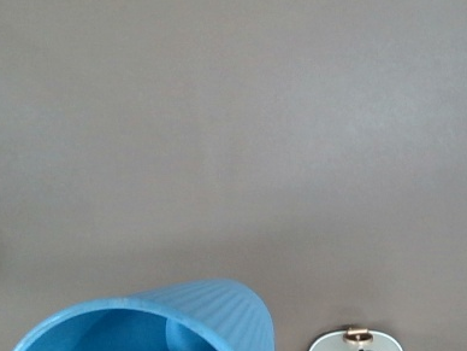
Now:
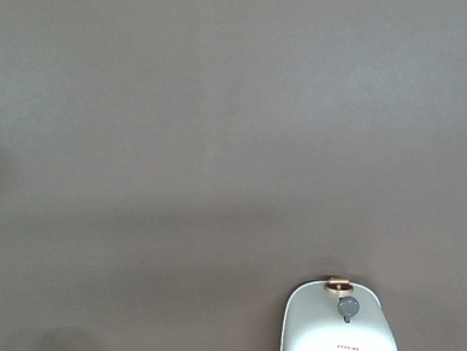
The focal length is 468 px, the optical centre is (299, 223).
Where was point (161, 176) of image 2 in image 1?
[170, 239]
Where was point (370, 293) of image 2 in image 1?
[391, 341]
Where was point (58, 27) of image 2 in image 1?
[59, 103]
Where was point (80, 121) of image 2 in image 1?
[86, 191]
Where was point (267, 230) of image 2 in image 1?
[280, 284]
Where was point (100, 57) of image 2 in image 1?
[102, 127]
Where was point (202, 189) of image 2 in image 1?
[211, 248]
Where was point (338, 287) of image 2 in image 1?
[357, 338]
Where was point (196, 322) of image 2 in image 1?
out of view
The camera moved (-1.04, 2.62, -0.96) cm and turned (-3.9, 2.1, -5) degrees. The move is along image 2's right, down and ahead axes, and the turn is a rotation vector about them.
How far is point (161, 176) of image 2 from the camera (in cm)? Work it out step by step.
In image 1: (170, 239)
Lens distortion: small
Corrected for the turn = (170, 239) rotated by (3.9, -2.1, 5) degrees = (152, 195)
Disparity in y = 195 − 176 = 19 px
Pixels from centre = 195 − 223 = -28 px
Depth = (focal length × move down − pixels from centre × move ahead) ÷ disparity = (468 × 2.62 − (-28) × (-0.96)) ÷ 19 = (1226.16 − 26.88) ÷ 19 = 1199.28 ÷ 19 = 63.1 cm
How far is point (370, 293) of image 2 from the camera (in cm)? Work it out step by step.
In image 1: (391, 341)
Lens distortion: small
Corrected for the turn = (391, 341) rotated by (3.9, -2.1, 5) degrees = (363, 314)
Disparity in y = 314 − 293 = 21 px
Pixels from centre = 314 − 223 = 91 px
Depth = (focal length × move down − pixels from centre × move ahead) ÷ disparity = (468 × 2.62 − 91 × (-0.96)) ÷ 21 = (1226.16 − (-87.36)) ÷ 21 = 1313.52 ÷ 21 = 62.5 cm
